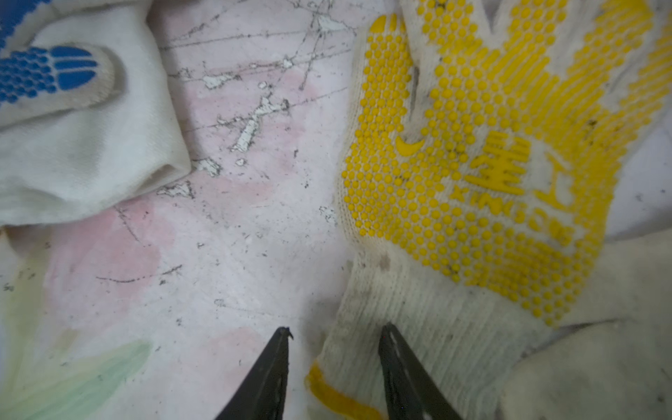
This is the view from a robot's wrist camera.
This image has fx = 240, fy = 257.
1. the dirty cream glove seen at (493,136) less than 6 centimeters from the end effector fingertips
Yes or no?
no
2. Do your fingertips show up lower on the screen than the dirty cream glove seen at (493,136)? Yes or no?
yes
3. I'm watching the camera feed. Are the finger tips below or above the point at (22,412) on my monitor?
above
